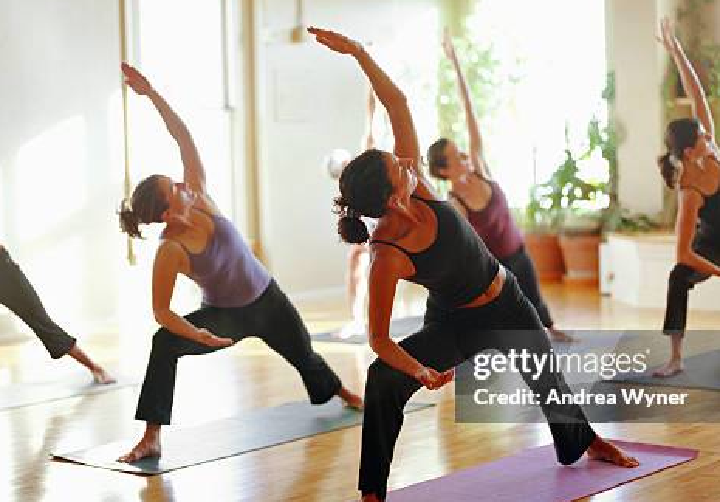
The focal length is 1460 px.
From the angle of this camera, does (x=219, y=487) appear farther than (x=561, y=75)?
No

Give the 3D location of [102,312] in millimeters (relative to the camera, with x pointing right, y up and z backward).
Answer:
(-1496, -356, -8507)

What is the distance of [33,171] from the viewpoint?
8096mm

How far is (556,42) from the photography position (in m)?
10.3

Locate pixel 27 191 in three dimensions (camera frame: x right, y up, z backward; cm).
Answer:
(-184, 33, -807)

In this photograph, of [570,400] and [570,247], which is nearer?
[570,400]

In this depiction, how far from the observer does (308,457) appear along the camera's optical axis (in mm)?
4842

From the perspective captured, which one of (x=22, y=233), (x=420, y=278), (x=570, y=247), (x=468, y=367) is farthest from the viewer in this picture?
(x=570, y=247)

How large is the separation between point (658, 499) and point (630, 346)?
2901mm

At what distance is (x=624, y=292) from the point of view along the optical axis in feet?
29.6

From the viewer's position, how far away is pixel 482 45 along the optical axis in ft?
33.4

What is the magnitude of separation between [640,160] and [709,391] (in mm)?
4084

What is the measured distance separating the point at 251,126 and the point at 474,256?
5.36 meters

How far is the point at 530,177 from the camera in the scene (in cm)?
1048

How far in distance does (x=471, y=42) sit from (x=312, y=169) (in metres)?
1.57

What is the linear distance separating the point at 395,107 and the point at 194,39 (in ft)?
16.4

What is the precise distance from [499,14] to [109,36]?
3225 mm

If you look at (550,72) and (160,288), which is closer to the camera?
(160,288)

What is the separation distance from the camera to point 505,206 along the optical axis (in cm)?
653

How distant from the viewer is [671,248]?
8598 millimetres

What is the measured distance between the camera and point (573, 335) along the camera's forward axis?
7375 millimetres

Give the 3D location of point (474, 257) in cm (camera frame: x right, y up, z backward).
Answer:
(31, -2, -399)

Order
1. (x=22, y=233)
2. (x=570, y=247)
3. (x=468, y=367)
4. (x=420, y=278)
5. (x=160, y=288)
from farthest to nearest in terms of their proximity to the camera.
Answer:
1. (x=570, y=247)
2. (x=22, y=233)
3. (x=468, y=367)
4. (x=160, y=288)
5. (x=420, y=278)
